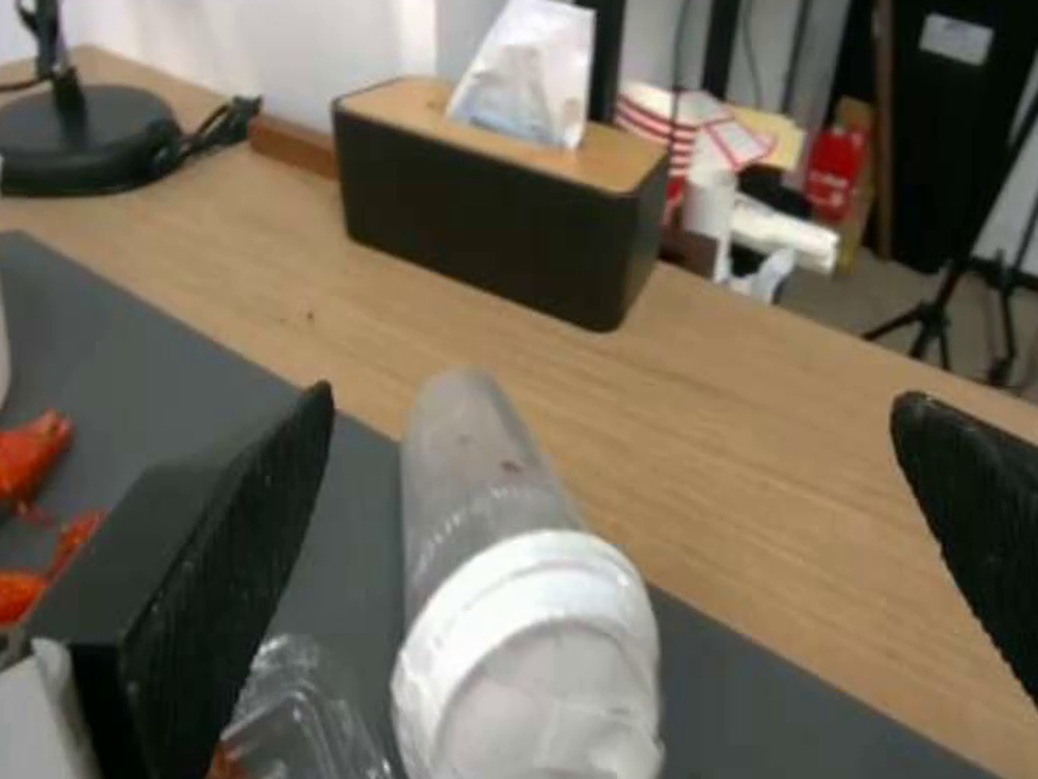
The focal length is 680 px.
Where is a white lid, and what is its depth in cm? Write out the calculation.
Position in the image: (523, 681)
Endpoints: (391, 691), (656, 681)
Size in pixels = √((656 − 391)² + (691 − 681)²) = 265 px
Actual size ≈ 8.4 cm
Depth = focal length × actual size / size in pixels = 680 × 8.4 / 265 = 21.6 cm
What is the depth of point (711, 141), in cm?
96.6
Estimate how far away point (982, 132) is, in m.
2.106
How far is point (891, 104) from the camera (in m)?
2.199
